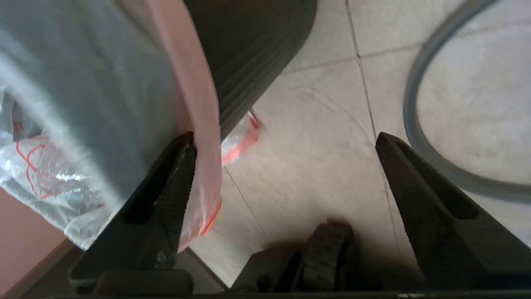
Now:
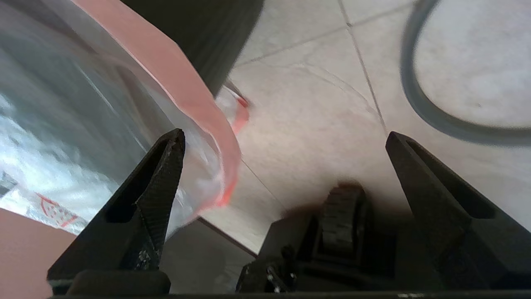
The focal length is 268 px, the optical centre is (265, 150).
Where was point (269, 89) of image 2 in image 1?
[273, 109]
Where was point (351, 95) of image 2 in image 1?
[352, 126]
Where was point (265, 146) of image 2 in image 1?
[259, 169]
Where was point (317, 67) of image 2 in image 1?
[323, 93]
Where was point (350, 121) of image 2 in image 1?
[348, 153]
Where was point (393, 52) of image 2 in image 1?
[397, 88]
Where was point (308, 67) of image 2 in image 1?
[313, 93]
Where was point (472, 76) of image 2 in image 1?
[472, 123]
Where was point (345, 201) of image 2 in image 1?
[332, 237]
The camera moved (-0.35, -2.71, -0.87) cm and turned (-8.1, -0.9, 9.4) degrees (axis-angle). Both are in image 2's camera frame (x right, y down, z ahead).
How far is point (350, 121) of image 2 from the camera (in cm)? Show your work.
Match in image 1: (348, 153)
Lens distortion: small
With the camera's turn undone = (348, 153) rotated by (8.1, 0.9, -9.4) degrees = (350, 101)
Disparity in y = 101 - 121 = -20 px
Pixels from centre = 101 - 150 = -49 px
Depth = (focal length * move down - pixels from centre * move ahead) / disparity = (268 * (-2.71) - (-49) * (-0.87)) / (-20) = (-726.28 - 42.63) / (-20) = -768.91 / (-20) = 38.4 cm
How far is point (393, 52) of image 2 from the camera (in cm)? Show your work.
Match in image 1: (397, 88)
Lens distortion: small
With the camera's turn undone = (397, 88) rotated by (8.1, 0.9, -9.4) degrees = (393, 23)
Disparity in y = 23 - 52 = -29 px
Pixels from centre = 23 - 150 = -127 px
Depth = (focal length * move down - pixels from centre * move ahead) / disparity = (268 * (-2.71) - (-127) * (-0.87)) / (-29) = (-726.28 - 110.49) / (-29) = -836.77 / (-29) = 28.9 cm
